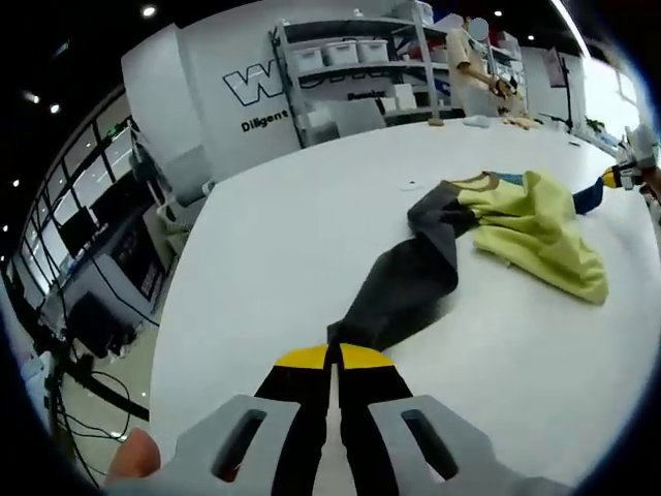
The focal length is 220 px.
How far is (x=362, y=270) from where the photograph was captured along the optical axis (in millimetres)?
244

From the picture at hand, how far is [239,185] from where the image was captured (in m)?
0.656

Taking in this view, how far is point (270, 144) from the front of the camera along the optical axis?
2170mm

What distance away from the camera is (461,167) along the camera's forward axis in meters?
0.406

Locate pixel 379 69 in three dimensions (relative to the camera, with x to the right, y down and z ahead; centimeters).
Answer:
(55.9, -224.7, 205.2)

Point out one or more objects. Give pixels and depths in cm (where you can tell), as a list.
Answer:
- person [480,73]
- round white table [269,237]: 34.6 cm
- dark grey sleeve [414,279]

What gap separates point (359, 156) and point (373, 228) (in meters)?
0.367

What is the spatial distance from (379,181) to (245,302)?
1.084 ft

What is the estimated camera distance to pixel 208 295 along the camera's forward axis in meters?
0.267

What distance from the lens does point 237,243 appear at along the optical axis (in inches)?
14.10

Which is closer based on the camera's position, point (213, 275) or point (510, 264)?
point (510, 264)

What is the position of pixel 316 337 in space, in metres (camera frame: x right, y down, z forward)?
(-0.017, 0.083, 0.190)

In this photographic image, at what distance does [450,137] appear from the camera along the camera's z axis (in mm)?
619

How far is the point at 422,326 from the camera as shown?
17.3cm

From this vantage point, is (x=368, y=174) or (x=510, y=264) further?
(x=368, y=174)

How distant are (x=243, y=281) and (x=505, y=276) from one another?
0.320 meters

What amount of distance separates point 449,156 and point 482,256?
0.378 metres

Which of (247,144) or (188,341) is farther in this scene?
(247,144)
